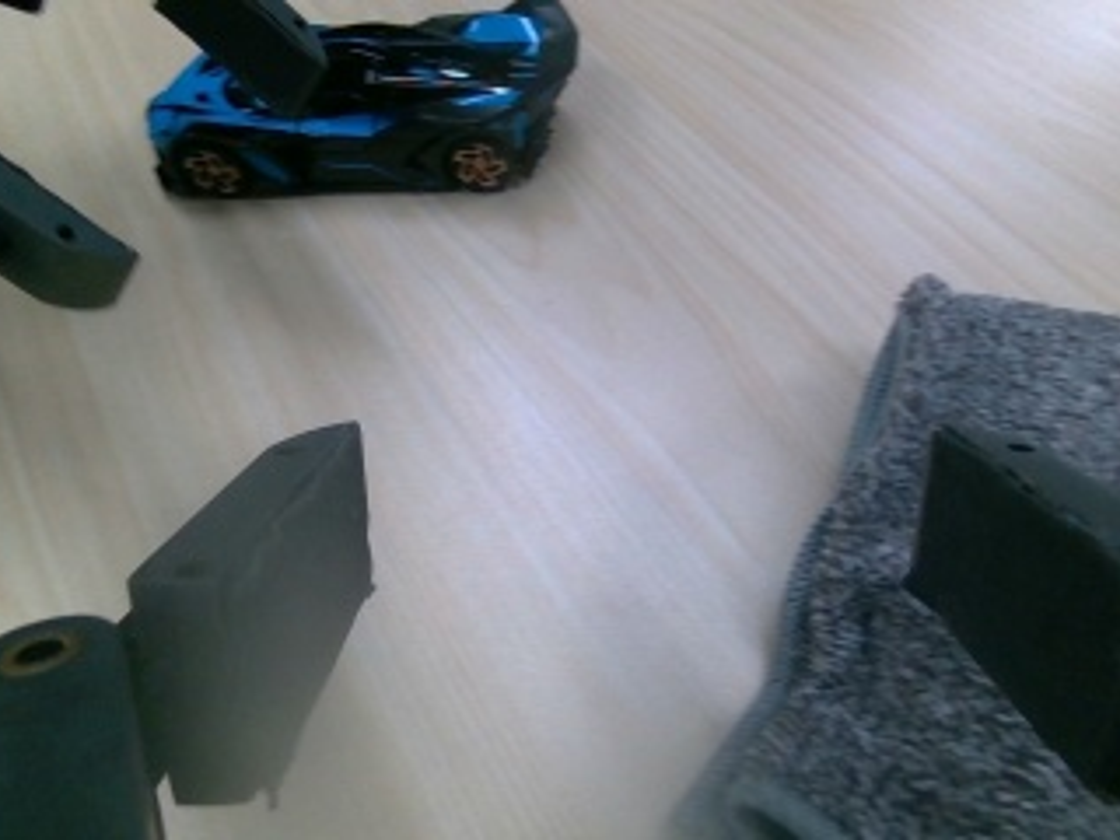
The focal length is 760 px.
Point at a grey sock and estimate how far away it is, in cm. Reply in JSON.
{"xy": [869, 628], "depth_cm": 14.4}
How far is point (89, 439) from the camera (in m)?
0.21
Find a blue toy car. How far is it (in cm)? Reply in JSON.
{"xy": [362, 96], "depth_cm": 24.3}
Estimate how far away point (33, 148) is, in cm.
27.8
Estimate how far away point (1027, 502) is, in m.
0.08
